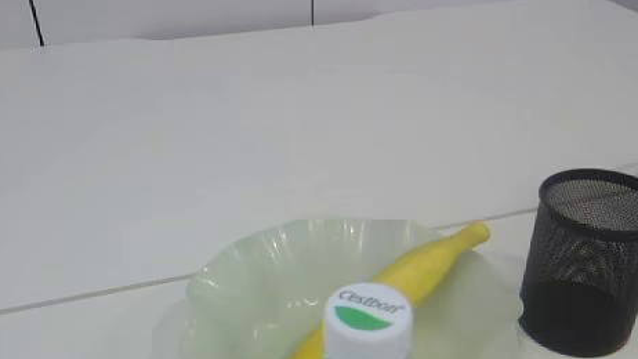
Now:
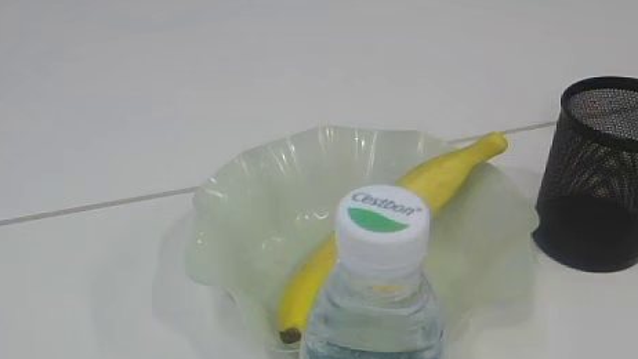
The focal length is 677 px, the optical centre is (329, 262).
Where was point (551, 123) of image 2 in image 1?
[533, 210]
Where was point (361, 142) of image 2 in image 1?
[349, 230]
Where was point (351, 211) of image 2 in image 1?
[338, 310]
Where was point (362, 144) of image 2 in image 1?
[351, 231]
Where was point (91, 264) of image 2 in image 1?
[83, 354]
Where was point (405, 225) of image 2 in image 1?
[389, 323]
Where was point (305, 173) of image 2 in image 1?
[296, 261]
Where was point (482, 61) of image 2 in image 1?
[465, 151]
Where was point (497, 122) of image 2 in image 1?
[481, 209]
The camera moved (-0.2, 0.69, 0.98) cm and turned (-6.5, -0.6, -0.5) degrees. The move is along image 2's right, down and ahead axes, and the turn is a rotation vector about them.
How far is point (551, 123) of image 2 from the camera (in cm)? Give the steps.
In image 1: (533, 210)
Lens distortion: small
With the camera's turn undone = (533, 210) rotated by (6.5, 0.6, 0.5) degrees = (545, 133)
Parallax in y = 133 − 123 = 10 px
Pixels from centre = 133 − 262 = -129 px
Depth = (focal length × move down − pixels from centre × move ahead) / parallax = (677 × 0.69 − (-129) × 0.98) / 10 = (467.13 − (-126.42)) / 10 = 593.55 / 10 = 59.4 cm
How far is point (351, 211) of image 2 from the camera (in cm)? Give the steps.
In image 1: (338, 310)
Lens distortion: small
With the camera's turn undone = (338, 310) rotated by (6.5, 0.6, 0.5) degrees = (345, 233)
Parallax in y = 233 − 211 = 22 px
Pixels from centre = 233 − 262 = -29 px
Depth = (focal length × move down − pixels from centre × move ahead) / parallax = (677 × 0.69 − (-29) × 0.98) / 22 = (467.13 − (-28.42)) / 22 = 495.55 / 22 = 22.5 cm
